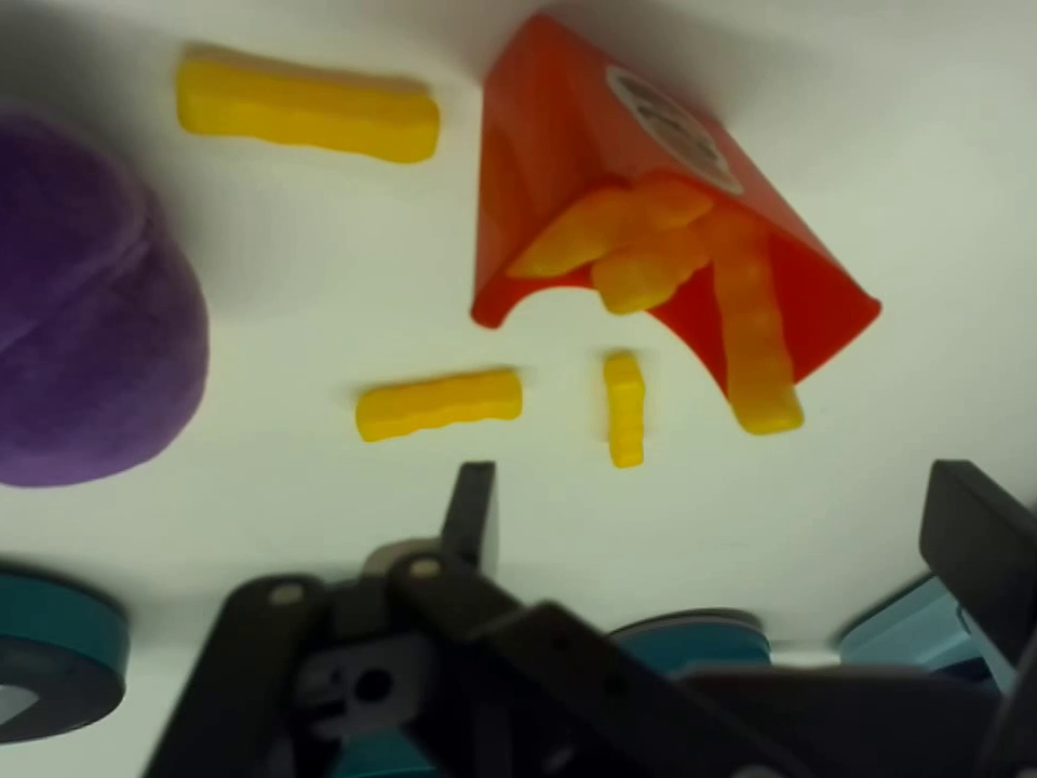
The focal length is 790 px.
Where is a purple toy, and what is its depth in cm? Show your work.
Location: (32, 317)
Opposite edges: (32, 117), (32, 485)
Apparent size = 485 - 117 = 368 px
Actual size ~ 7.1 cm
Depth = focal length * actual size / apparent size = 790 * 7.1 / 368 = 15.2 cm
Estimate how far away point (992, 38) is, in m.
0.192
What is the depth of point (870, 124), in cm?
20.6
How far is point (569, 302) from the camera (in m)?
0.237
